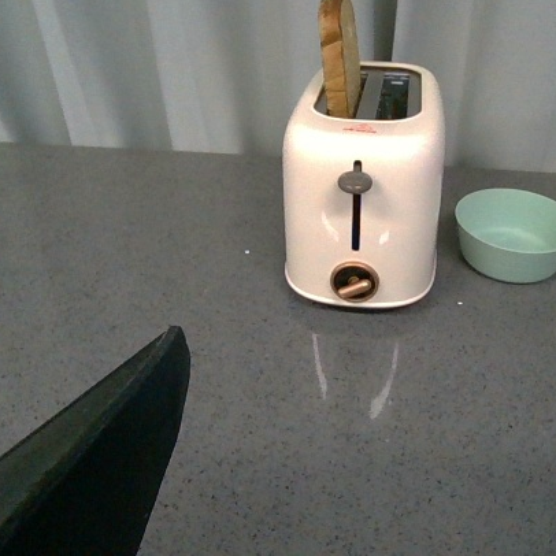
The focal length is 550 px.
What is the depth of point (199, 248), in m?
0.56
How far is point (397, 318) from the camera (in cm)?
47.3
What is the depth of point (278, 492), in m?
0.33
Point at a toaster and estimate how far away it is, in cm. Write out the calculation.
Position in the image: (363, 173)
Edge pixels: (284, 184), (441, 184)
Size in pixels = 441 - 284 = 157 px
True size: about 12.1 cm
Distance from the camera = focal length * true size / size in pixels = 550 * 12.1 / 157 = 42.4 cm
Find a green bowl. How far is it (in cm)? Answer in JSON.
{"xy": [519, 234], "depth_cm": 58.1}
